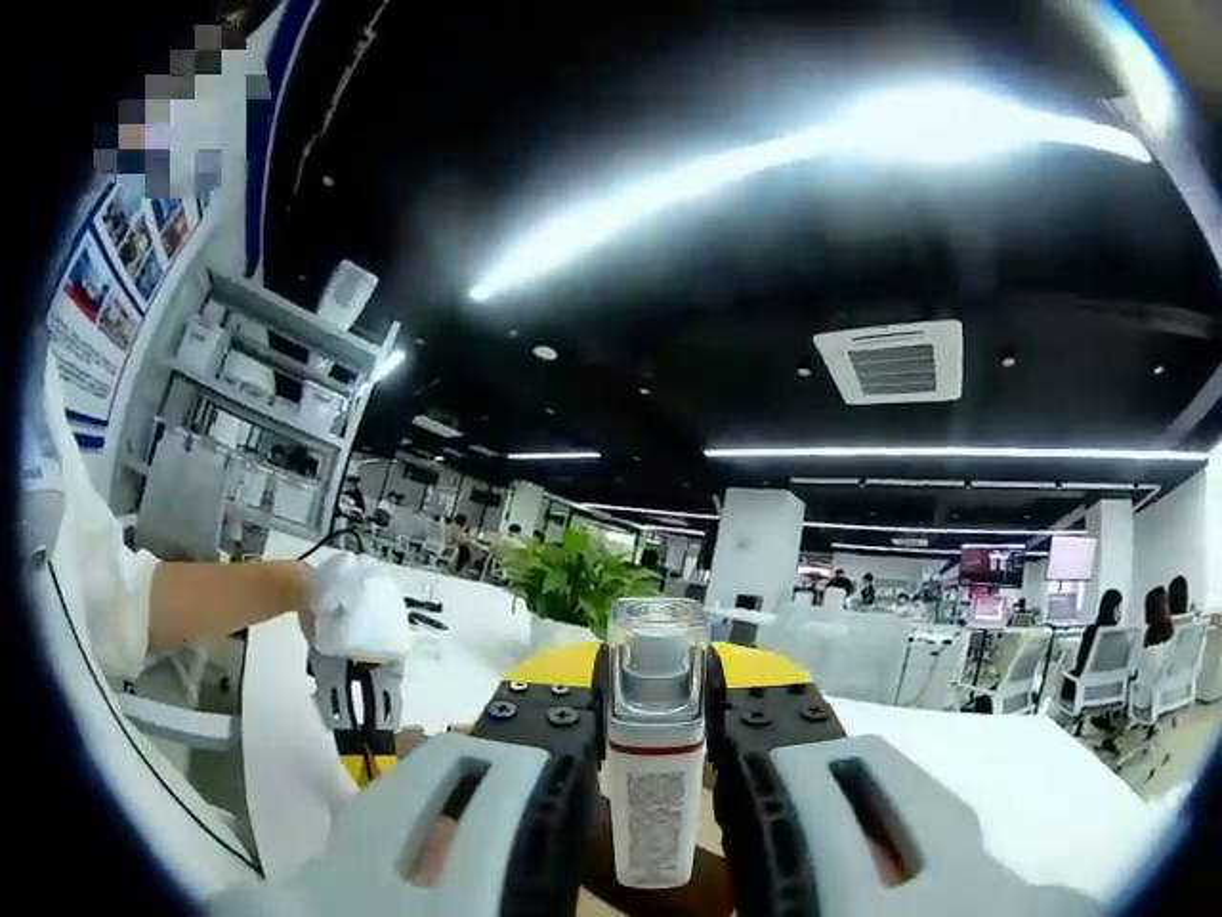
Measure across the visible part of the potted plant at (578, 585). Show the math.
Real size ≈ 26.2 cm
Opposite edges: (528, 603), (641, 565)
Size in pixels = √((641 - 528)² + (603 - 565)²) = 119 px
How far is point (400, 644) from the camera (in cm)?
22.5
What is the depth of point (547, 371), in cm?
381.8
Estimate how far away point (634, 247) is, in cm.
213.3
